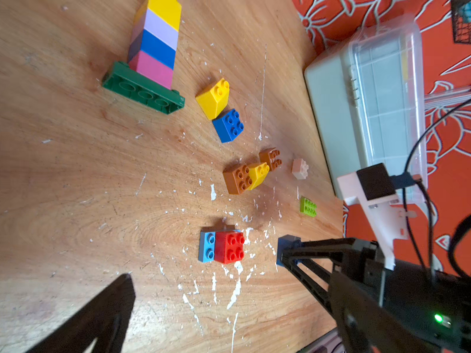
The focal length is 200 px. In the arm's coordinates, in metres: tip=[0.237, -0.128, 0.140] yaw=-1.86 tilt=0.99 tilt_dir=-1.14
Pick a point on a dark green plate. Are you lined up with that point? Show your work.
Dark green plate: at (144, 92)
Where the gripper would land if lowered straight down: (125, 242)
Error right in the image: about 0.000 m
Error up in the image: about 0.125 m
Image right, in the arm's axes = (cos(yaw), sin(yaw)) = (cos(-1.86), sin(-1.86)) = (-0.285, -0.958)
Image up, in the arm's axes = (-sin(yaw), cos(yaw)) = (0.958, -0.285)
Move = error right * image right + error up * image up = 0.000 * (-0.285, -0.958) + 0.125 * (0.958, -0.285) = (0.120, -0.036) m
New position = tip + move = (0.237, -0.128) + (0.120, -0.036) = (0.357, -0.164) m
Distance to move = sqrt(0.120^2 + (-0.036)^2) = 0.125 m
Lined up (within 0.02 m)? 0.125 >= 0.02, so no
